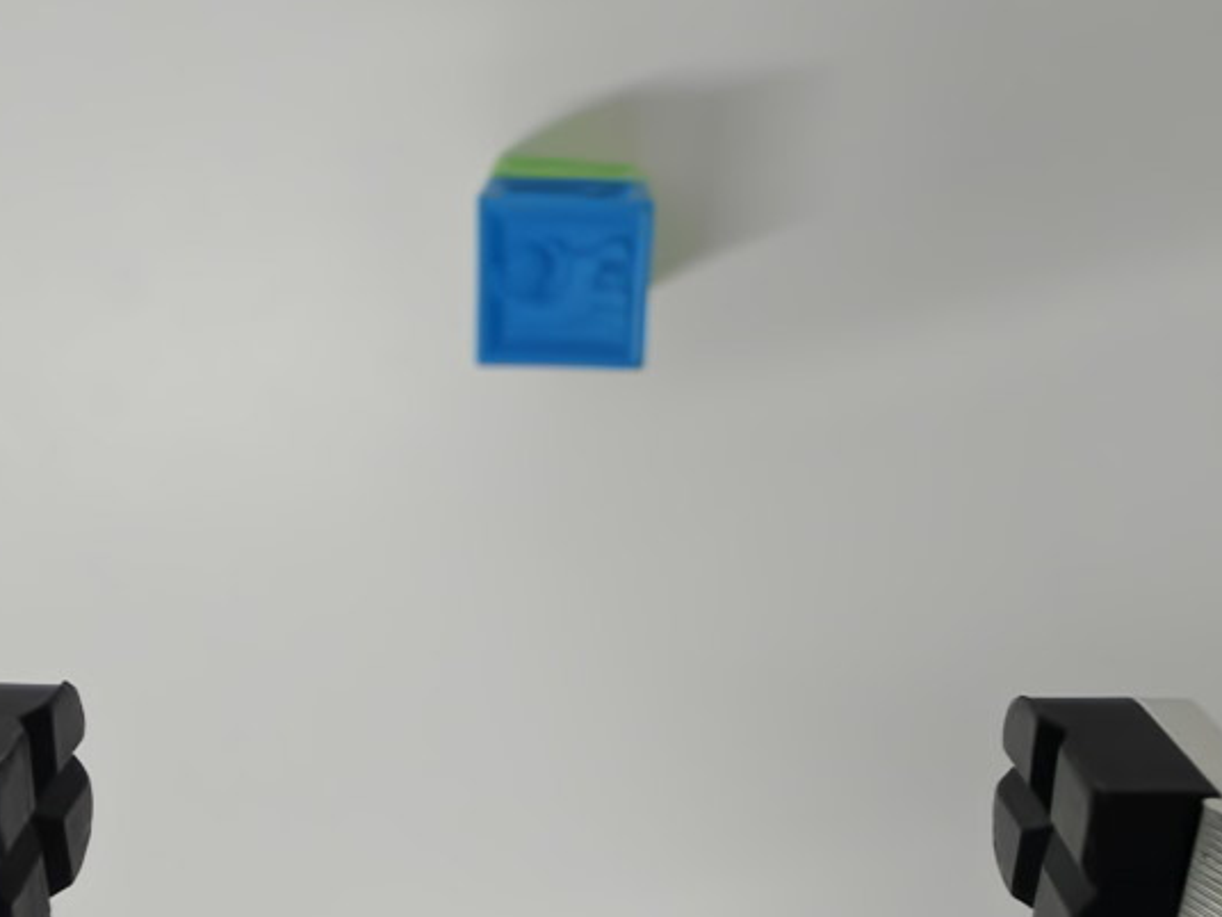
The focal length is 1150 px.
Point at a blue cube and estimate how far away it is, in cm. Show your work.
Location: (561, 240)
Edge pixels: (481, 269), (647, 273)
Span in pixels = sqrt((647 - 481)^2 + (273 - 269)^2) = 166 px
Real span: about 5.2 cm
Depth = focal length * real span / span in pixels = 1150 * 5.2 / 166 = 36.0 cm
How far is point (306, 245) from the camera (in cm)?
45.6
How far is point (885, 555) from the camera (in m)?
0.492
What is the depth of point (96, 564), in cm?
49.7
